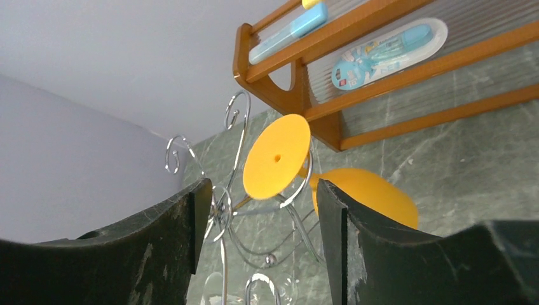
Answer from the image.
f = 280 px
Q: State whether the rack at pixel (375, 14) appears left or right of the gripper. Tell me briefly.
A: Right.
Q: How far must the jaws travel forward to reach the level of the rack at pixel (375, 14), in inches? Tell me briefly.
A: 8 in.
